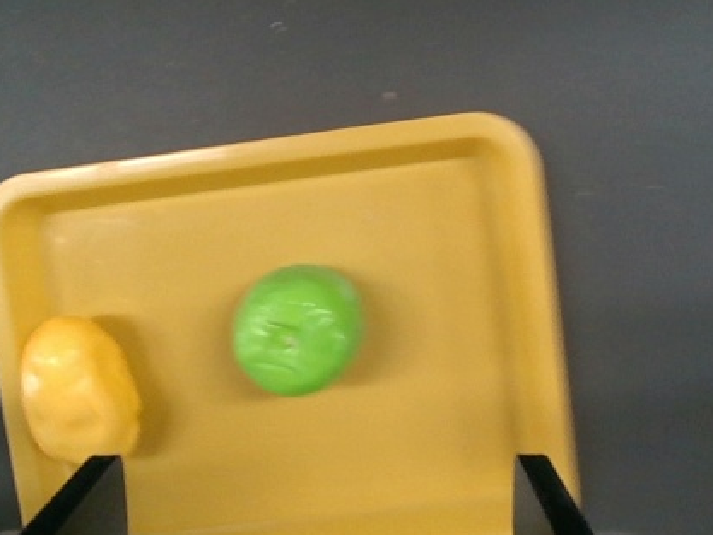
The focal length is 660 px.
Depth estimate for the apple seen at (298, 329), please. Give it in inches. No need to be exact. Roughly 14 in.
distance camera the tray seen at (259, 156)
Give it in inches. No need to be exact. Close to 15 in.
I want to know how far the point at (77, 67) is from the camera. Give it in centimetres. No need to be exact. Maybe 40 cm.
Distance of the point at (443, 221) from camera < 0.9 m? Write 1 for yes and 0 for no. 1
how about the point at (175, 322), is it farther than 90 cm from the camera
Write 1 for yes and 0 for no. 0
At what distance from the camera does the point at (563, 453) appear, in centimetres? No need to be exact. It's roughly 39 cm from the lens.
